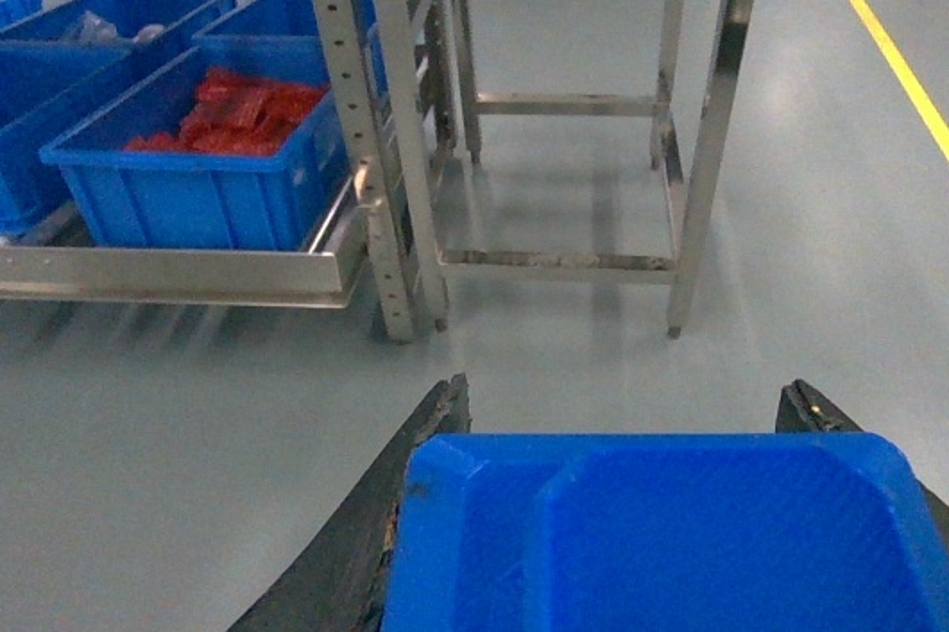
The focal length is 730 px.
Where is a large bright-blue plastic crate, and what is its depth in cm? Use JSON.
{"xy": [785, 548], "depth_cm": 6.5}
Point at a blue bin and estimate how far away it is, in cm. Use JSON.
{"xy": [17, 81], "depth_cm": 140.0}
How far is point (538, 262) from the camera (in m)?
1.313
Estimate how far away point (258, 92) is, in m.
1.331
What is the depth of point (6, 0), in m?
1.677
